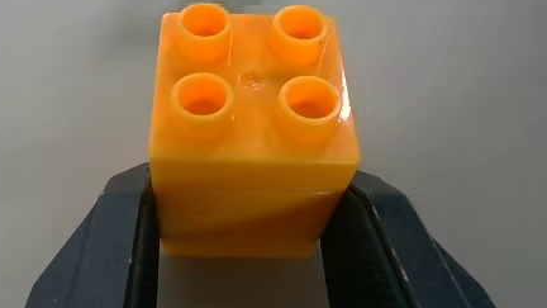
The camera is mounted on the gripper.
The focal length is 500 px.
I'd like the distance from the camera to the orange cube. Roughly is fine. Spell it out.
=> Eight centimetres
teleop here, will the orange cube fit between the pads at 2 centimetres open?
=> No
